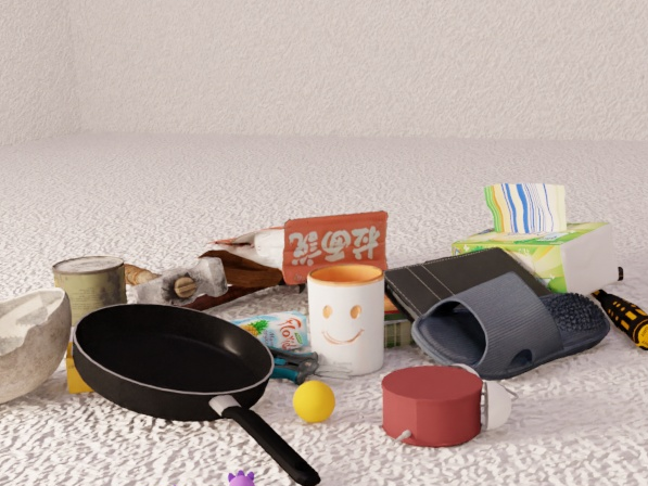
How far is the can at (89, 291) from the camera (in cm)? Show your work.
Opposite edges: (56, 286), (121, 258)
Physical size parallel to the image plane: about 8.9 cm
Size in the image = sqrt((121 - 56)^2 + (286 - 258)^2) = 71 px
Focal length: about 1000 px
Distance from the camera = focal length * physical size / size in the image = 1000 * 8.9 / 71 = 125.4 cm
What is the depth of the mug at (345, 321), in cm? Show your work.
Opposite edges: (345, 264), (345, 377)
Physical size parallel to the image plane: about 12.4 cm
Size in the image = 377 - 264 = 113 px
Distance from the camera = focal length * physical size / size in the image = 1000 * 12.4 / 113 = 109.7 cm
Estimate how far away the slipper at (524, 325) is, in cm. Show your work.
Opposite edges: (431, 359), (593, 300)
Physical size parallel to the image plane: about 18.4 cm
Size in the image = sqrt((593 - 431)^2 + (359 - 300)^2) = 172 px
Distance from the camera = focal length * physical size / size in the image = 1000 * 18.4 / 172 = 107.0 cm
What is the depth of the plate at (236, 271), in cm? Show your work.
Opposite edges: (201, 255), (282, 283)
Physical size parallel to the image plane: about 11.6 cm
Size in the image = sqrt((282 - 201)^2 + (283 - 255)^2) = 86 px
Distance from the camera = focal length * physical size / size in the image = 1000 * 11.6 / 86 = 134.9 cm
